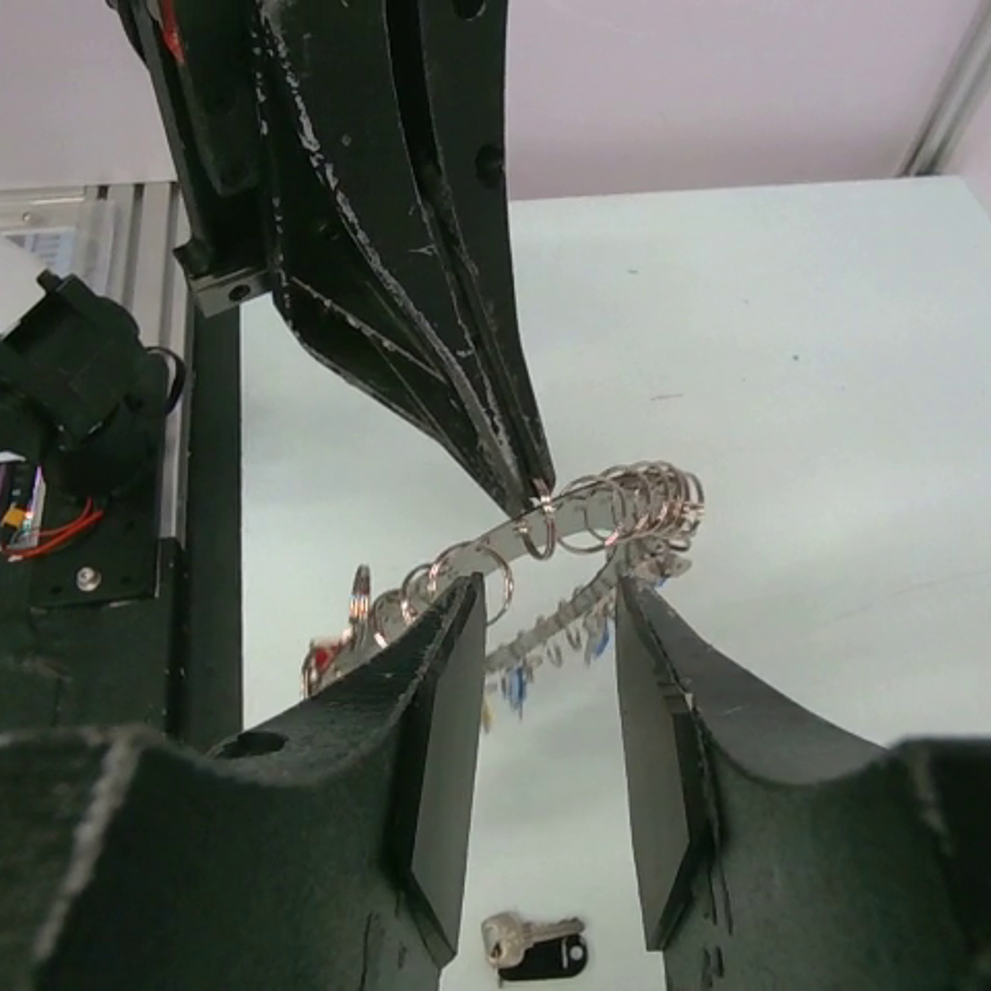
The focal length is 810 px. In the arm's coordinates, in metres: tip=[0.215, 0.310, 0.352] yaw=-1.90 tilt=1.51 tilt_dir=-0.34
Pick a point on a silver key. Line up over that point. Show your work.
Silver key: pixel (508, 938)
Spot straight below the gripper: (494, 906)
Offset right in the image ≈ 0.008 m
Offset up in the image ≈ -0.015 m
Image right, in the arm's axes = (cos(yaw), sin(yaw)) = (cos(-1.90), sin(-1.90)) = (-0.323, -0.946)
Image up, in the arm's axes = (-sin(yaw), cos(yaw)) = (0.946, -0.323)
Move = offset right · image right + offset up · image up = 0.008 · (-0.323, -0.946) + (-0.015) · (0.946, -0.323) = (-0.017, -0.003) m
New position = tip + move = (0.215, 0.310) + (-0.017, -0.003) = (0.198, 0.307) m
Length of the move = √((-0.017)² + (-0.003)²) = 0.017 m
Already lined up (within 0.02 m)? 0.017 < 0.02, so yes
